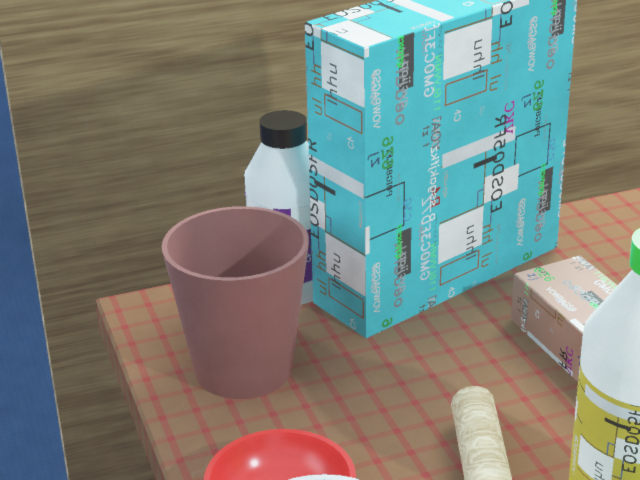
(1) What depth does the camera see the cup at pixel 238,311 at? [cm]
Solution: 72.1
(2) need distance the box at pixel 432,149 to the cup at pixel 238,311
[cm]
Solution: 16.2
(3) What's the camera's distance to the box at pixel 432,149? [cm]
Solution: 78.5
